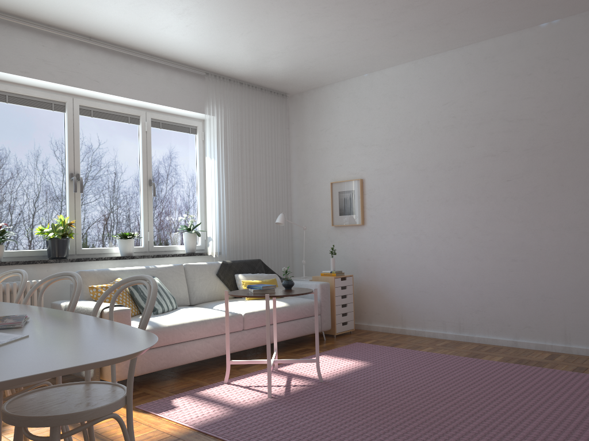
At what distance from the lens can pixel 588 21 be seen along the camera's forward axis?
4.30 meters

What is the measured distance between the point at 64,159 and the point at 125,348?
387cm

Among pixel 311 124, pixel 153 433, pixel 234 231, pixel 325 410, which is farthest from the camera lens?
pixel 311 124

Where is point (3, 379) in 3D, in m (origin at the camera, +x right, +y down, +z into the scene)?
(-0.59, 0.31, 1.03)

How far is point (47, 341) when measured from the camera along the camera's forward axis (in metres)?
1.45

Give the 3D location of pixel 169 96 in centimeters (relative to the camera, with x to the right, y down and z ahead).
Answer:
(-128, -137, 523)

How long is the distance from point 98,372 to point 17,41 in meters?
2.76

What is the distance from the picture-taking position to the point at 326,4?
4.05 metres

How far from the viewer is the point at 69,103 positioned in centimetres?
468

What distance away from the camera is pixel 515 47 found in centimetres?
470

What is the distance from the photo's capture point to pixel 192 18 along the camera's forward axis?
423 cm

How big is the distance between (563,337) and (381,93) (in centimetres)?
306

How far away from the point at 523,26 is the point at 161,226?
157 inches

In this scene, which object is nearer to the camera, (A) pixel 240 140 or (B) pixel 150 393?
(B) pixel 150 393

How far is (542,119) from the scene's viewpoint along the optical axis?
454 cm

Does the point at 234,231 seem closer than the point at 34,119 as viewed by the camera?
No

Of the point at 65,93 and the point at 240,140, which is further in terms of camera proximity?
the point at 240,140

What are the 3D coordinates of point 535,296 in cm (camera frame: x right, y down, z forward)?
(217, 60, 458)

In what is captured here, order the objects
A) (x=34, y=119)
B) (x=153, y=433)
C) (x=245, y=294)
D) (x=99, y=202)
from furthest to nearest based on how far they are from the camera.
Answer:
(x=99, y=202), (x=34, y=119), (x=245, y=294), (x=153, y=433)

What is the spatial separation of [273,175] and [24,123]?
2783 mm

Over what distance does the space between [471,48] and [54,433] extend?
15.9 ft

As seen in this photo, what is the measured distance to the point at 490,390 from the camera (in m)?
3.36

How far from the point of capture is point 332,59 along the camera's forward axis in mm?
5285
